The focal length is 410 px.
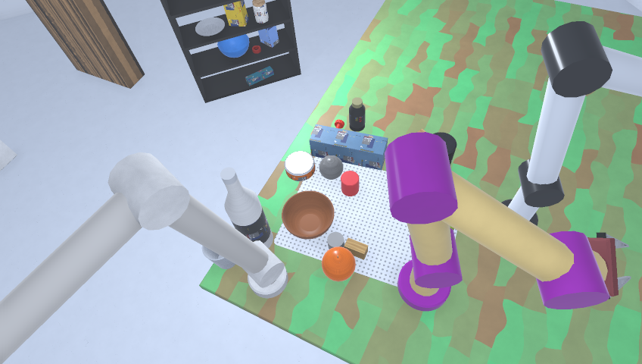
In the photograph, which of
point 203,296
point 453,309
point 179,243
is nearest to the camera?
point 453,309

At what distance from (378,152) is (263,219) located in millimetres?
359

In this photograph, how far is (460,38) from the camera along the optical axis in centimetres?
141.6

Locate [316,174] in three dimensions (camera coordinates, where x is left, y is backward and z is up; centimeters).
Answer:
(1.4, -114.3, 2.0)

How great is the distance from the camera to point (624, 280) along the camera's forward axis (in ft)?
2.58

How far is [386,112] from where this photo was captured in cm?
125.3

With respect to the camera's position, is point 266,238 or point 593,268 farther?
point 266,238

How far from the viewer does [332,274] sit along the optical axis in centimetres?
92.2

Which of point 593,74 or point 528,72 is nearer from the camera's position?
point 593,74

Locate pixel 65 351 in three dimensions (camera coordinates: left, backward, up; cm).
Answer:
(110.2, -174.9, -73.0)

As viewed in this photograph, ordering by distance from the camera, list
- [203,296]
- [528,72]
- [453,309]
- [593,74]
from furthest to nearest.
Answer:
1. [203,296]
2. [528,72]
3. [453,309]
4. [593,74]

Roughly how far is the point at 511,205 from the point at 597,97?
56.4 centimetres

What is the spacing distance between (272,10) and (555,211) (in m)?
1.87

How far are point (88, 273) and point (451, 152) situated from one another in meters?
0.83

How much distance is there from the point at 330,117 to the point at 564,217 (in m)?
0.69

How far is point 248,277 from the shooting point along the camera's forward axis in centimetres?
95.5

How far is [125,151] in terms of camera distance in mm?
2347

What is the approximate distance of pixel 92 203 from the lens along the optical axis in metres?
2.16

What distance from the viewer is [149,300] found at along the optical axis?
1.85 m

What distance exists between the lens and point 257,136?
7.668 feet

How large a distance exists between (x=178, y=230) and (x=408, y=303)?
557 mm

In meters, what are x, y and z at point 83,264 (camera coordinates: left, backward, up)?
(0.286, -0.489, -0.099)

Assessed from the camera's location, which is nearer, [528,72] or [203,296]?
[528,72]
